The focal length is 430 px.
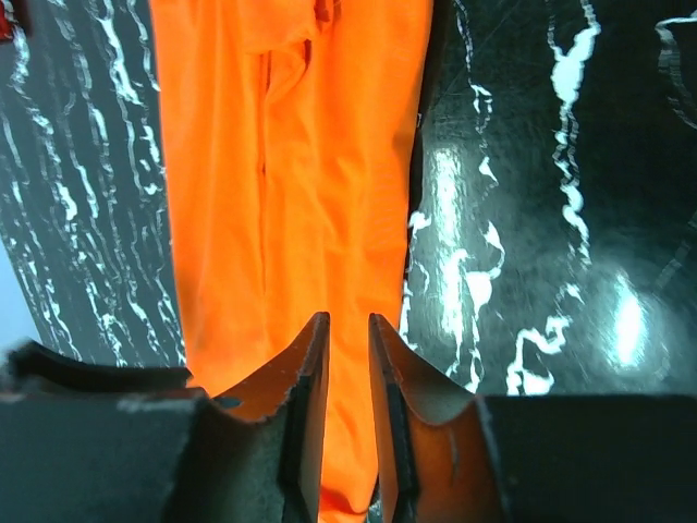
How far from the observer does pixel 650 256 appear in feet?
0.591

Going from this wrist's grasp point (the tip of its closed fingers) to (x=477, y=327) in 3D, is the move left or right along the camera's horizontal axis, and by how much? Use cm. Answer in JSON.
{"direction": "right", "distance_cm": 7.1}

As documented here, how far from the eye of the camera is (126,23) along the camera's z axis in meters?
0.308

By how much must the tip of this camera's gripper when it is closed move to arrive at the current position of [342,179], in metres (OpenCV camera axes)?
(-0.004, -0.068, 0.091)

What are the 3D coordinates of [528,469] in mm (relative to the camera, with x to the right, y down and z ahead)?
(13, 15, 31)

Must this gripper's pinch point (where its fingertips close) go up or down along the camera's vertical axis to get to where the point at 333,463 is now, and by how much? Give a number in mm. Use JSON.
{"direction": "down", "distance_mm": 136}

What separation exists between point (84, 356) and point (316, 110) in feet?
1.748

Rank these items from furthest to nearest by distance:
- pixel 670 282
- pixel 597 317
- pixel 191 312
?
pixel 191 312
pixel 597 317
pixel 670 282

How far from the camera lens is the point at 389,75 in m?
0.201

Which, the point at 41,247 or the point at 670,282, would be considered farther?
the point at 41,247

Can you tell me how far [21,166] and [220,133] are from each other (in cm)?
35.9

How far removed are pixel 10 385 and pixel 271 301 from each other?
6.37 inches

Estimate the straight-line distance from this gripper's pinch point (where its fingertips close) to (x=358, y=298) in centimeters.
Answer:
11.3

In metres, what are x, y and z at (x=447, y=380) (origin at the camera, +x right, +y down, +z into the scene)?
(0.019, 0.023, 0.086)

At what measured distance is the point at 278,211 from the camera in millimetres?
276

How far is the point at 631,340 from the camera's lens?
195 mm

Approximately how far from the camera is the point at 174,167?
31.6 centimetres

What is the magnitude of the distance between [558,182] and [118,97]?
337 mm

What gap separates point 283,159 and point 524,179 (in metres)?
0.139

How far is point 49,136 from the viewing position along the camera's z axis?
426 millimetres

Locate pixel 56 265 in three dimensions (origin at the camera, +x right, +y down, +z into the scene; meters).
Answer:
(-0.369, -0.001, 0.525)

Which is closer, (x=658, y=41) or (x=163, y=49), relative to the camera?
(x=658, y=41)

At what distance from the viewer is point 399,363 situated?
97 millimetres

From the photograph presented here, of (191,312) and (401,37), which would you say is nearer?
(401,37)

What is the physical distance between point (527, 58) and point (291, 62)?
0.395 ft

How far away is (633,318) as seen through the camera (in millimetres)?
192

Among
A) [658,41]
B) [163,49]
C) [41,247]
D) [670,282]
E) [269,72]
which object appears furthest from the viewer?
[41,247]
